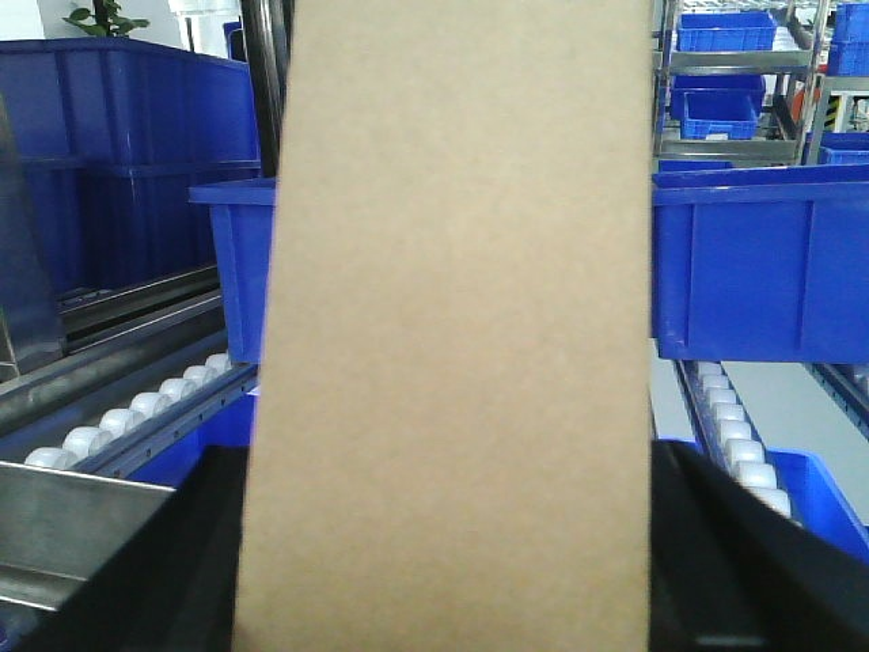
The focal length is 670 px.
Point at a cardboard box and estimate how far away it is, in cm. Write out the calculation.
Pixel: (455, 311)
Edge pixels: (266, 325), (648, 326)
Apparent size = √((648 - 266)² + (326 - 325)²) = 382 px
True size ≈ 4.7 cm
Distance from the camera = focal length · true size / apparent size = 670 · 4.7 / 382 = 8.2 cm
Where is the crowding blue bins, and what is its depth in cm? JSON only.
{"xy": [761, 272], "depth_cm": 62.6}
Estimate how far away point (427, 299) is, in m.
0.083
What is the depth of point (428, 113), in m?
0.085
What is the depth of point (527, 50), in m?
0.086
